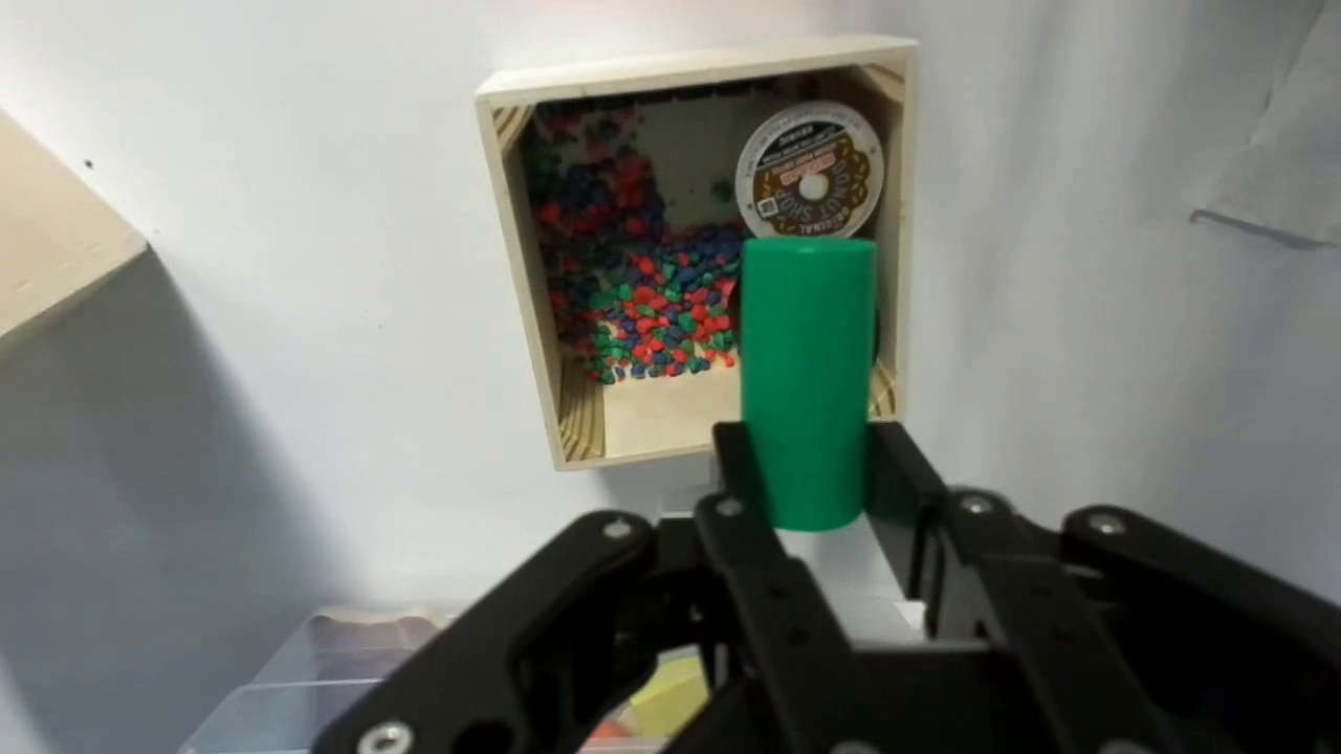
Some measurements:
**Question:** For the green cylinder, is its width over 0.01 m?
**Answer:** Yep

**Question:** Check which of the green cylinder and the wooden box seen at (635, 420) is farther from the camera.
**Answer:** The wooden box

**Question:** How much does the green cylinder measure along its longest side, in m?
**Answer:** About 0.061 m

